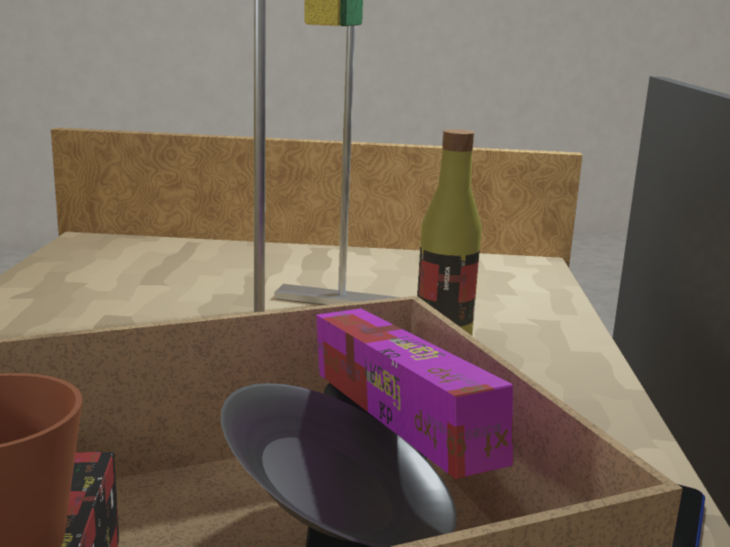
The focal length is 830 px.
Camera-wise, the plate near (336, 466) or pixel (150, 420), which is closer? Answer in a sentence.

The plate near (336, 466) is in front.

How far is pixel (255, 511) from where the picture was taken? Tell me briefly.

Approximately 58.2cm.

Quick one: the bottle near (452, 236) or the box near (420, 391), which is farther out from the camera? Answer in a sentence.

That would be the bottle.

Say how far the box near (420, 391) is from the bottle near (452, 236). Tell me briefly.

roughly 35.8cm

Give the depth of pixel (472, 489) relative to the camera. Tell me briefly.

Maybe 60.5cm.

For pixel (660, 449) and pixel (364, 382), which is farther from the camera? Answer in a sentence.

Pixel (660, 449) lies farther out.

